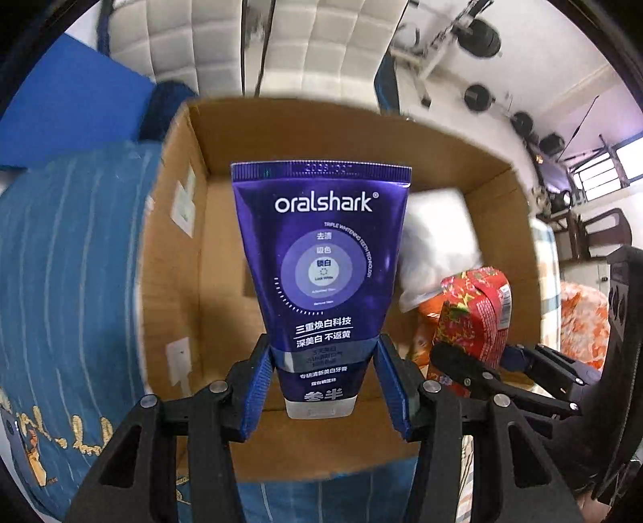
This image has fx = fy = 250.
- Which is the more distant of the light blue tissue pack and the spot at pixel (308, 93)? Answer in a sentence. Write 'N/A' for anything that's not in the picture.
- N/A
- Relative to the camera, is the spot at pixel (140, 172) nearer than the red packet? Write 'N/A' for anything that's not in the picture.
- No
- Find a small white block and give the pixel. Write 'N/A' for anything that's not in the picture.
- N/A
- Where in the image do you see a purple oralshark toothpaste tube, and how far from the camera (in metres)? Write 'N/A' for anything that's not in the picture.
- (322, 249), 0.084m
